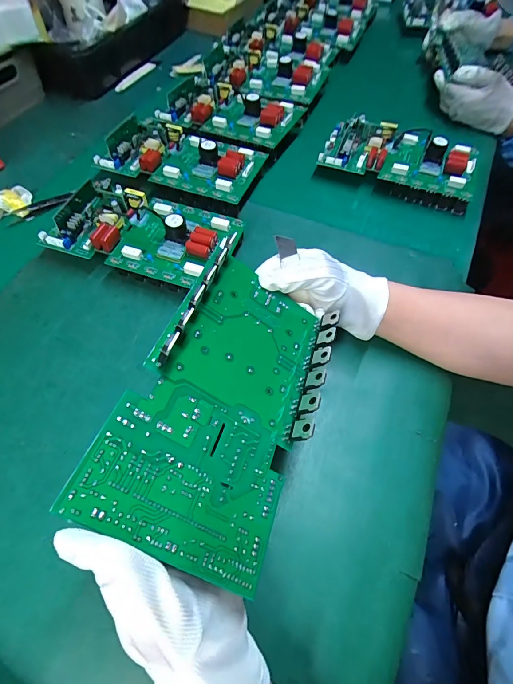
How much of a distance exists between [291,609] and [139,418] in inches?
7.86

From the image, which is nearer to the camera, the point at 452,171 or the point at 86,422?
the point at 86,422

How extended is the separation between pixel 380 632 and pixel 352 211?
48.6 centimetres

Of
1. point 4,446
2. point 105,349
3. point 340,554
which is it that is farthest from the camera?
point 105,349

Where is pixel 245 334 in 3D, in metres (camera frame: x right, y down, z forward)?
(-0.009, -0.006, 0.291)

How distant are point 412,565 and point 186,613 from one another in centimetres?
20.4

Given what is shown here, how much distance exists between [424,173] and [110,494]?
563mm

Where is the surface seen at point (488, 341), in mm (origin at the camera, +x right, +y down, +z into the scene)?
(231, 0, 353)

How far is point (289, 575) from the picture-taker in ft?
0.949

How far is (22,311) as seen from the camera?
0.412 metres

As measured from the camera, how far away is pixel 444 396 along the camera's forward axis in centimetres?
37.8

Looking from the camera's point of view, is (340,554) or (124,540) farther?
(340,554)

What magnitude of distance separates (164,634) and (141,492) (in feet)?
0.226

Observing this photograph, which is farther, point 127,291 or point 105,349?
point 127,291

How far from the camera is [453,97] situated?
628 mm

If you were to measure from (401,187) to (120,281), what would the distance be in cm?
41.9

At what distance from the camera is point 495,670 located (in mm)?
261

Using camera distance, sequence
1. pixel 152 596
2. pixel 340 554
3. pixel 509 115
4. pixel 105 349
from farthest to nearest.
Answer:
pixel 509 115
pixel 105 349
pixel 340 554
pixel 152 596

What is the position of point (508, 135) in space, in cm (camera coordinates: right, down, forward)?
(44.2, -36.3, 62.2)

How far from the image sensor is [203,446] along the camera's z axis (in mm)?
232

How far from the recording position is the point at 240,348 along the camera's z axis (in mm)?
282

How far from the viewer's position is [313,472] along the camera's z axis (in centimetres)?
33.2

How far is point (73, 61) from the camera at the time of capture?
57.7 centimetres
